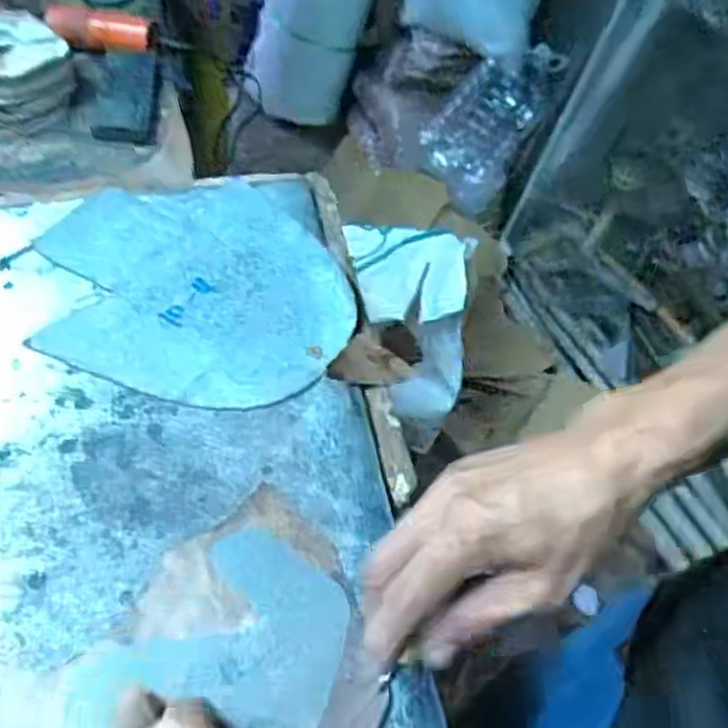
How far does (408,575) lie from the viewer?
1.134 feet

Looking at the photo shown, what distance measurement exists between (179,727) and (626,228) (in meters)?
1.697

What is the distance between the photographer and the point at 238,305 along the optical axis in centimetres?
55.3

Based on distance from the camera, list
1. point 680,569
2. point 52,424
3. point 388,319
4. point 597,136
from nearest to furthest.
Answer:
1. point 680,569
2. point 52,424
3. point 388,319
4. point 597,136

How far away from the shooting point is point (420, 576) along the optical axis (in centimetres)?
34.0

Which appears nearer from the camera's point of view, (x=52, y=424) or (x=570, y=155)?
(x=52, y=424)

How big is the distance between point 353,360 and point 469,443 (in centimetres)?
116.9

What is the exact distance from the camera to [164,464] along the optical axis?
1.544ft

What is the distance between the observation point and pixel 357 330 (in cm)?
54.4

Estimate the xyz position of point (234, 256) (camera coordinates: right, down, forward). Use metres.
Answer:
(-0.096, -0.080, 0.577)

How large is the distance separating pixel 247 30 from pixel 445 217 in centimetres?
84.6

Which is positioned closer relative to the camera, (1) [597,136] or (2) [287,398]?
(2) [287,398]

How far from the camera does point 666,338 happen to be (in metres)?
1.785

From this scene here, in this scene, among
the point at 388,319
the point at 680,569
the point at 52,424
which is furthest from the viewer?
the point at 388,319

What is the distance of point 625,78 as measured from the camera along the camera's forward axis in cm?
170.8

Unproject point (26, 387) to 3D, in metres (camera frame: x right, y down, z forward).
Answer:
(-0.216, 0.015, 0.498)

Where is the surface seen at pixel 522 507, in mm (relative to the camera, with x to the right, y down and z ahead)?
(68, 61, 332)

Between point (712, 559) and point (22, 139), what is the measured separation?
0.634 meters

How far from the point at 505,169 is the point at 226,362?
150.4 centimetres

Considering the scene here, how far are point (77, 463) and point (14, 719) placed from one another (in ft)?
0.478

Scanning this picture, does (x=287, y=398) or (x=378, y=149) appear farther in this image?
(x=378, y=149)

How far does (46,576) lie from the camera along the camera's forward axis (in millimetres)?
419

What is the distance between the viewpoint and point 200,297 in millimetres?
551
